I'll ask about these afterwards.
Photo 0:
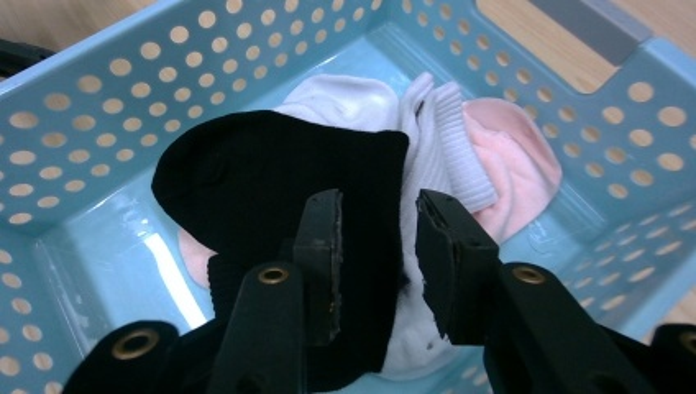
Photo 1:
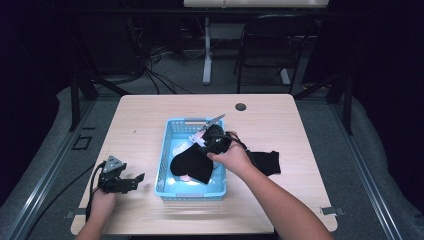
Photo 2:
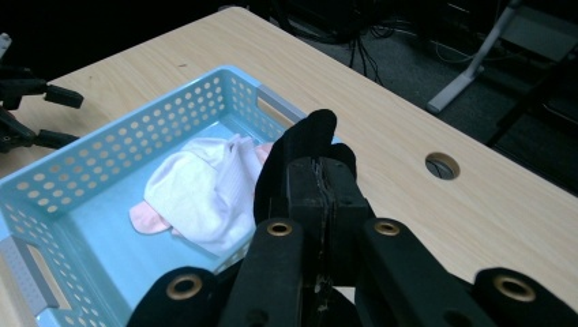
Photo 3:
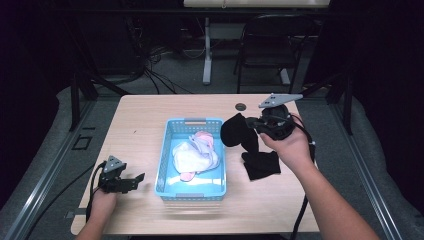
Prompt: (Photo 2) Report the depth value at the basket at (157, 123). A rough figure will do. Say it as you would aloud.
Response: thirty-seven centimetres

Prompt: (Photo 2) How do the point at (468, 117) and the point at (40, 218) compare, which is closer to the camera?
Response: the point at (40, 218)

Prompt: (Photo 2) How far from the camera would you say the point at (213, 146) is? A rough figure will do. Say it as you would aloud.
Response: forty-one centimetres

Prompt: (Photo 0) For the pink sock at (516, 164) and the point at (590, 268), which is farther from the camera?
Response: the pink sock at (516, 164)

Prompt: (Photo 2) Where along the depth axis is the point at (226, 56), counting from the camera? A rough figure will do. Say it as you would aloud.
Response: fifty-five centimetres

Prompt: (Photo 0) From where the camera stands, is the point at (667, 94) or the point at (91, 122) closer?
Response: the point at (667, 94)

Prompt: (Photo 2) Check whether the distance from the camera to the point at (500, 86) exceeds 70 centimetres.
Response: yes

